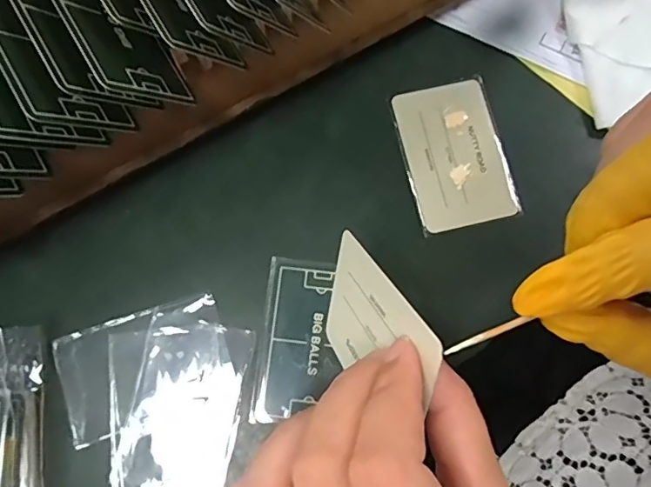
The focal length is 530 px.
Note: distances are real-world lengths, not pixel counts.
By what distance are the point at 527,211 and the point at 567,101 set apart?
74 mm

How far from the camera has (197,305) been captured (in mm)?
288

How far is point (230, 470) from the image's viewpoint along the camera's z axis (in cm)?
26.5

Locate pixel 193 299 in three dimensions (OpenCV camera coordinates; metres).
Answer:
(-0.072, 0.031, 0.289)

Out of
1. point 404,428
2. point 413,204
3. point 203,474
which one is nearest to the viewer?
point 404,428

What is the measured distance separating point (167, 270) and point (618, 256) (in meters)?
0.223

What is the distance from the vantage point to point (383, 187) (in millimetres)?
300

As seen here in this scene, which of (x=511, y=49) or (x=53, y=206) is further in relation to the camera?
(x=511, y=49)

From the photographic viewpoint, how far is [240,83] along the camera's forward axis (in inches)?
11.08

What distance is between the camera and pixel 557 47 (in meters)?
0.316

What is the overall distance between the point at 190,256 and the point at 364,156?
0.372 ft

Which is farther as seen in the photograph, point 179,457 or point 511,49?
point 511,49

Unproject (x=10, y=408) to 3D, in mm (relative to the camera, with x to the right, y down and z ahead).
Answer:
(-156, 82, 261)

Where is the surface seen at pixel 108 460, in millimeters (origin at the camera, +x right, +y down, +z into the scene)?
(-110, 110, 268)

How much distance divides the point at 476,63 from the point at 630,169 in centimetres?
19.4

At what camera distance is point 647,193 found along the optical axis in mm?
141

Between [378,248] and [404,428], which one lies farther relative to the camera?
[378,248]

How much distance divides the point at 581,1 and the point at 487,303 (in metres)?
0.186

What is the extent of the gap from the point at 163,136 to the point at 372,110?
11.9 cm

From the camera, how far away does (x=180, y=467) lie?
10.52 inches

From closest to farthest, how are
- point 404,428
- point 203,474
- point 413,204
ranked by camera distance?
1. point 404,428
2. point 203,474
3. point 413,204

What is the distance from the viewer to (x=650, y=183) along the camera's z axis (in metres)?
0.140

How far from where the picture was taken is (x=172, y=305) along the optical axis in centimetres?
28.8
